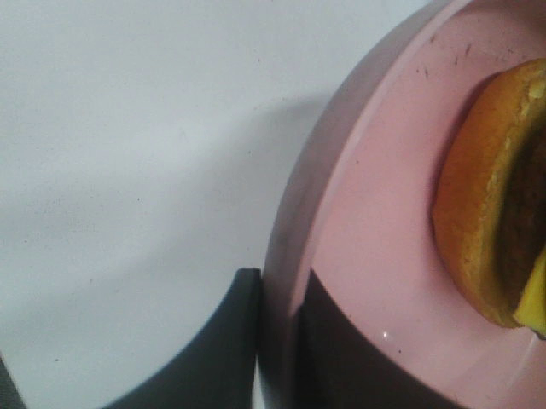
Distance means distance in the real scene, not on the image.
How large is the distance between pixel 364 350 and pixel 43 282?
189mm

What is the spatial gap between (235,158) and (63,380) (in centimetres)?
15.2

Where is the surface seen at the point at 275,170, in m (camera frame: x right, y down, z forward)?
(0.002, -0.011, 0.285)

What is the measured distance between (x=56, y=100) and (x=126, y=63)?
39mm

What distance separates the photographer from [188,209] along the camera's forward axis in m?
0.251

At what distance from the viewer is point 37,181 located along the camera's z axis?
204 millimetres

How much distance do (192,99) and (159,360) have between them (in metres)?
0.155

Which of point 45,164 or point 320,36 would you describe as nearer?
point 45,164

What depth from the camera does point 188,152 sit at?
24.6cm

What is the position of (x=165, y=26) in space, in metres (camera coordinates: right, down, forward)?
(-0.057, -0.085, 0.228)

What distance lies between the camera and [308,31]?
11.16 inches

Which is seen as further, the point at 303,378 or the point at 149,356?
the point at 149,356

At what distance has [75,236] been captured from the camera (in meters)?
0.217

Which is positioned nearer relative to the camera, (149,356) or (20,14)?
(20,14)

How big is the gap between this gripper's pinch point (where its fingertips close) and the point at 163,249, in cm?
14.0

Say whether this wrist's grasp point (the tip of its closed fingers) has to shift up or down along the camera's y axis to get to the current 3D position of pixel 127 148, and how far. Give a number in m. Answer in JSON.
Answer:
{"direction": "up", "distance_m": 0.052}

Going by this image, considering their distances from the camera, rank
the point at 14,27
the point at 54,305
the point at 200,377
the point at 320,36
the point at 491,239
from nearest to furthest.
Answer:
the point at 200,377 → the point at 491,239 → the point at 14,27 → the point at 54,305 → the point at 320,36

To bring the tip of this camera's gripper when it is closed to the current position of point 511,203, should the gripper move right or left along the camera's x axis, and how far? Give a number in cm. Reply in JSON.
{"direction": "right", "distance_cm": 7.6}

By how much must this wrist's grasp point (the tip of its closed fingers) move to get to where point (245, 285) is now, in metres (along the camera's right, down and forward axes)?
(-0.007, -0.008, -0.018)

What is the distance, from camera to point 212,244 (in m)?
0.264

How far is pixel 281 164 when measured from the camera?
0.287 metres

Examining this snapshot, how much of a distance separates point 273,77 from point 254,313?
8.11 inches

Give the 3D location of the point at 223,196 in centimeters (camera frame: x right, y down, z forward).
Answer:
(-3.1, 0.6, 26.3)

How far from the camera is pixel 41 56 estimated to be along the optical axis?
197 mm

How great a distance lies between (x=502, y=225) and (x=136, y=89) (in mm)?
180

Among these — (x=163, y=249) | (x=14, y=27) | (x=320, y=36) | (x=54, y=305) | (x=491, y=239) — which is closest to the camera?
(x=491, y=239)

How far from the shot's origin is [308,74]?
0.289 metres
